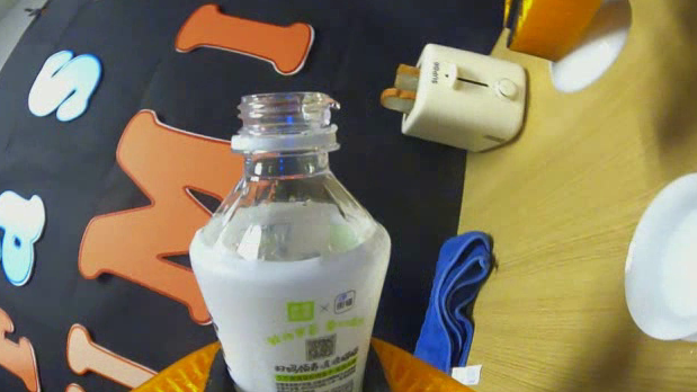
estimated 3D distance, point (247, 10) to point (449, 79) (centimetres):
47.1
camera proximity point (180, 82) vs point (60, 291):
point (60, 291)
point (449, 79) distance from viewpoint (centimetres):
42.4
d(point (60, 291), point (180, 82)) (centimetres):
49.6
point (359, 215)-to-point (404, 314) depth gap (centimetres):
45.3
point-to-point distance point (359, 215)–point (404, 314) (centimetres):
50.8
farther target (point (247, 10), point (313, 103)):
point (247, 10)
